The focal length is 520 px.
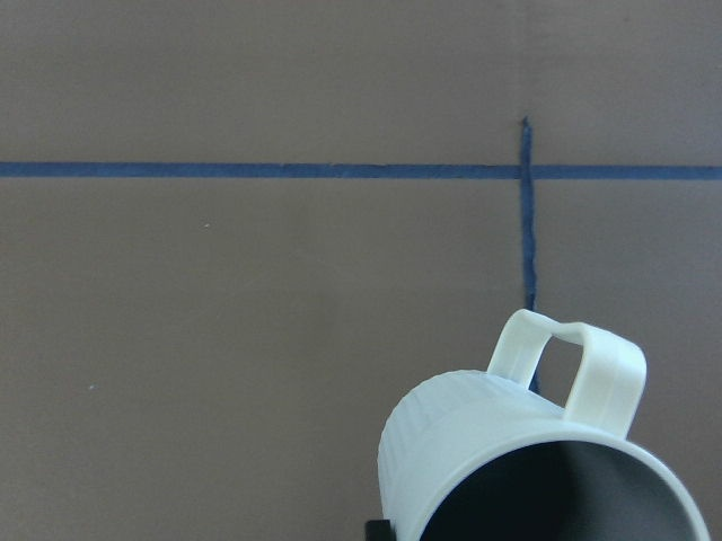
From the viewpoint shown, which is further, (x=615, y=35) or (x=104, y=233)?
(x=615, y=35)

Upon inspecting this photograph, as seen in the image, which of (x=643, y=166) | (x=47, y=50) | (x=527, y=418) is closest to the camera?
(x=527, y=418)

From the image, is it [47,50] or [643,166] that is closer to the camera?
[47,50]

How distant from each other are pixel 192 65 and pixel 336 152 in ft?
0.361

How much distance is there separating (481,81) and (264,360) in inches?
9.38

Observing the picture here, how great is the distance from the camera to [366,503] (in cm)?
34.9

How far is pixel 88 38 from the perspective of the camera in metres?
0.341

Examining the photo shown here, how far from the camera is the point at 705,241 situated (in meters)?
0.368

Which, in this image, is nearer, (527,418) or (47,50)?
(527,418)

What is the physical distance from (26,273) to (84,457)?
12.4cm

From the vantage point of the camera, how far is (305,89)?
1.148ft

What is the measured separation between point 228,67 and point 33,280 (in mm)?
187

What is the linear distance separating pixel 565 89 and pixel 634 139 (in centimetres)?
6.0

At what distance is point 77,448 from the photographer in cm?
33.6

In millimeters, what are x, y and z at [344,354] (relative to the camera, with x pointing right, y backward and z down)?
(-11, -349, 54)

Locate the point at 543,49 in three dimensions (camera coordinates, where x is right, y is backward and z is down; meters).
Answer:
(0.125, -0.362, -0.155)

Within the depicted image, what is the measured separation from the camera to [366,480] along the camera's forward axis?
1.146ft

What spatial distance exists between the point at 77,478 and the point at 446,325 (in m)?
0.259

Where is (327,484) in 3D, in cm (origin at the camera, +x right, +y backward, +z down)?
(-2.2, -34.7, 14.0)

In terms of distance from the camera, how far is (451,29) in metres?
0.358

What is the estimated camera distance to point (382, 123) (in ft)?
1.159

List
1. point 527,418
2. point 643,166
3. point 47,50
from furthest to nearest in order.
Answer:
point 643,166 > point 47,50 > point 527,418

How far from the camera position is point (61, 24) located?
1.114ft
